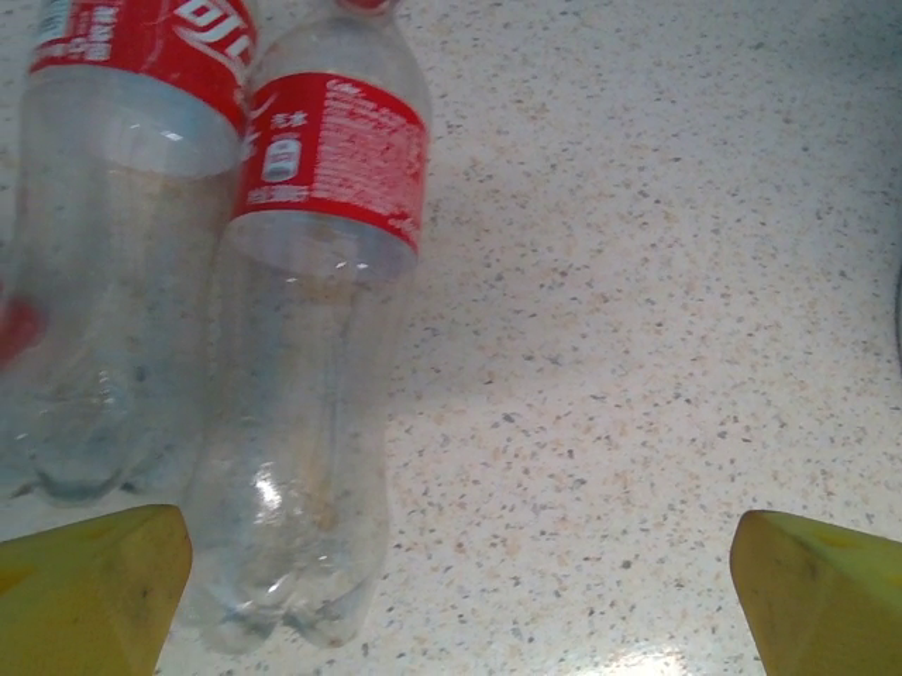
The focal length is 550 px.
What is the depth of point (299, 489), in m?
0.195
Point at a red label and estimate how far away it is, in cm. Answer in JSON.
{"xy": [336, 147], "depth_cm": 15.8}
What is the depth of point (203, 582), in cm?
18.3
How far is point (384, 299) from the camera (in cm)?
21.6
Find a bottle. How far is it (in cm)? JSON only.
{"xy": [286, 506], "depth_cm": 19.3}
